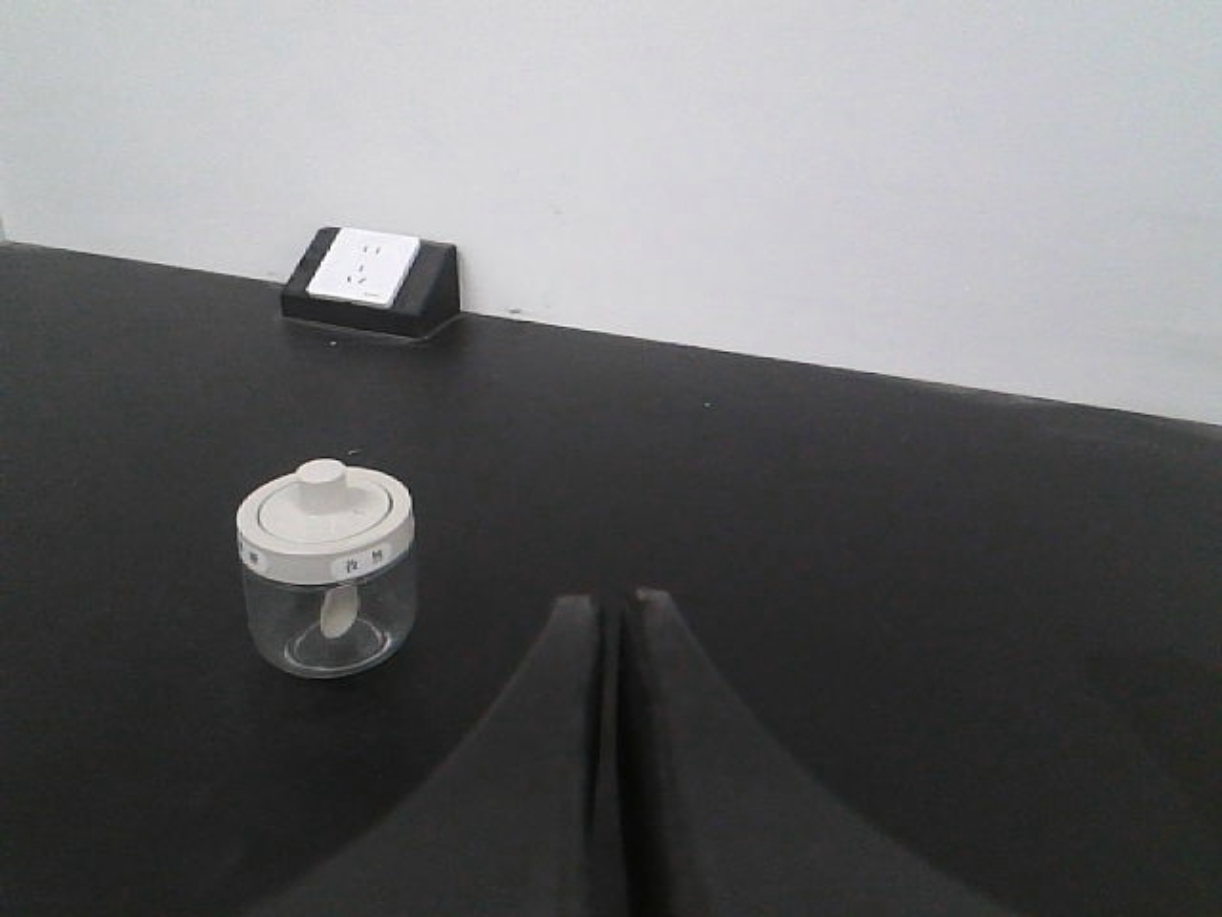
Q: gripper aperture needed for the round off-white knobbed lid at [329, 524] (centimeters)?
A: 7.8 cm
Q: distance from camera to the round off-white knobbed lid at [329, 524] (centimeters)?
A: 42.8 cm
